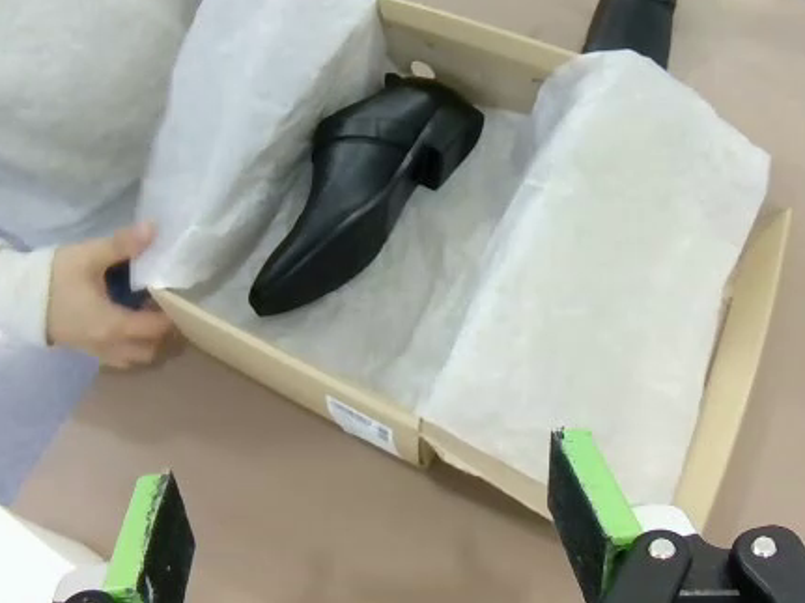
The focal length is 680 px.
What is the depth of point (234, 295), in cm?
55.7
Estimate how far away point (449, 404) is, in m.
0.394
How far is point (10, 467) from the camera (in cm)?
149.1
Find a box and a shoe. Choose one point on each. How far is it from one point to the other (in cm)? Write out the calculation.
Box: at (495, 68), depth ≈ 58.3 cm
Shoe: at (400, 139), depth ≈ 53.0 cm
Offset across the image ≈ 11.7 cm
Depth offset = 58.3 - 53.0 = 5.3 cm
Distance = √(offset across the image² + depth offset²) = √(11.7² + 5.3²) = 12.8 cm
